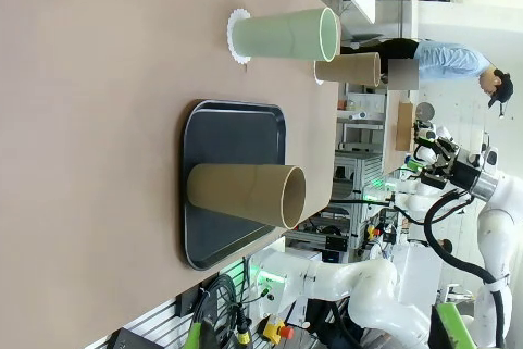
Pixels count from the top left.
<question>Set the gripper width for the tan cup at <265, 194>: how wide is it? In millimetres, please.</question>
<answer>The tan cup at <265, 194>: about 72 millimetres.</answer>
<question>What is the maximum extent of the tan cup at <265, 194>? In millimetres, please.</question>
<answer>170 millimetres, roughly.</answer>
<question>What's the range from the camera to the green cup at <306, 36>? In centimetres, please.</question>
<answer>It's about 55.2 centimetres away.</answer>
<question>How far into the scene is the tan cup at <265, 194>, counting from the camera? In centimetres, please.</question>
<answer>Looks like 49.8 centimetres.</answer>
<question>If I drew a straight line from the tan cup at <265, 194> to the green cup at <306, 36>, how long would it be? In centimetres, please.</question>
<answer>25.0 centimetres</answer>
